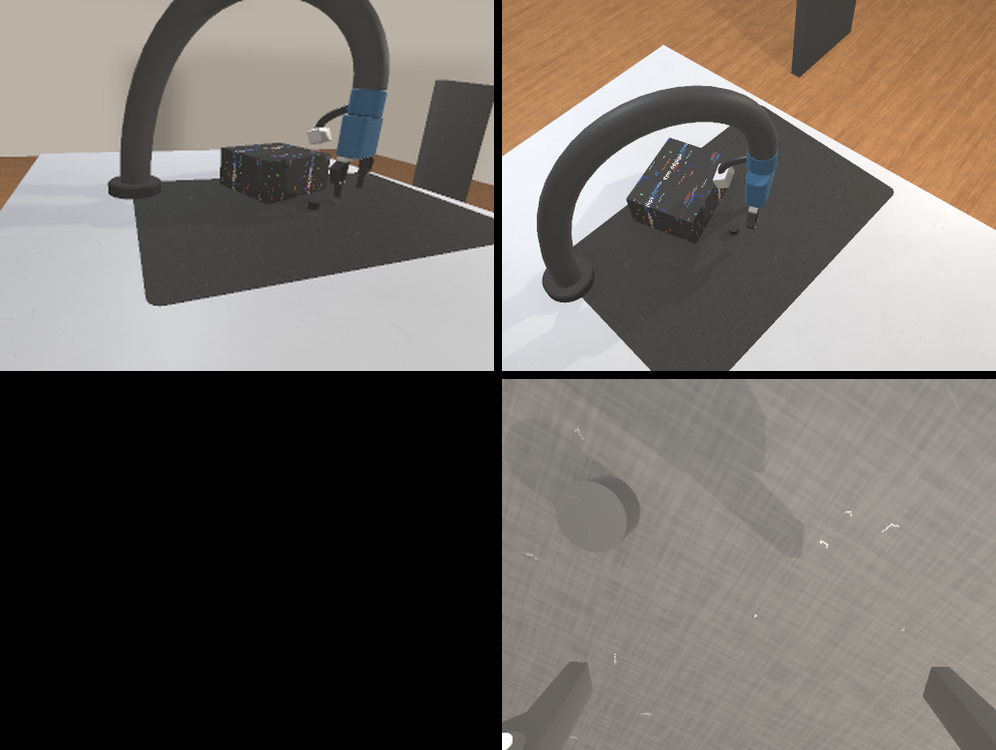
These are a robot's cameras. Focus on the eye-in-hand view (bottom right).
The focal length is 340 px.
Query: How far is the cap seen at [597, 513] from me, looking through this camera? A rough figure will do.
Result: 4 in.
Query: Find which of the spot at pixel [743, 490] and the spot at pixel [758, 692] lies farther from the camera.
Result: The spot at pixel [758, 692].
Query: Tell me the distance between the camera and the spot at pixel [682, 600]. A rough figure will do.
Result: 5 in.
